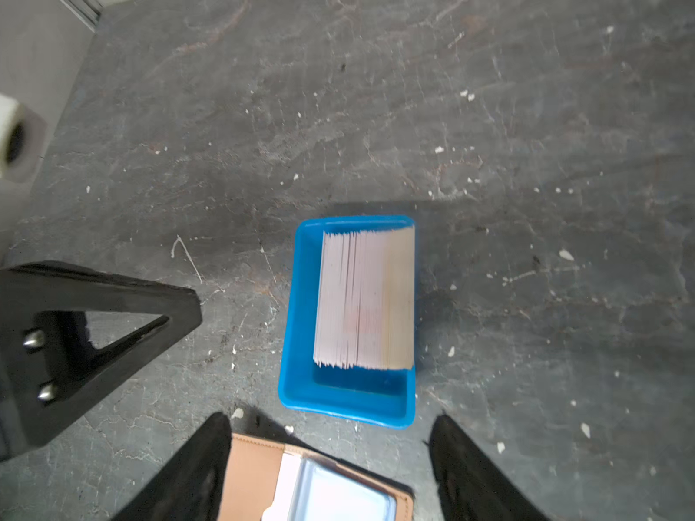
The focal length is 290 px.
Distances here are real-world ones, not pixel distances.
need distance the point at x=366, y=71 to the point at x=366, y=146

about 83 mm

In this picture, how far from the camera is the point at x=372, y=244?

about 202 mm

Identify whichever of the point at x=116, y=268 and the point at x=607, y=16 lies farther from the camera.

the point at x=116, y=268

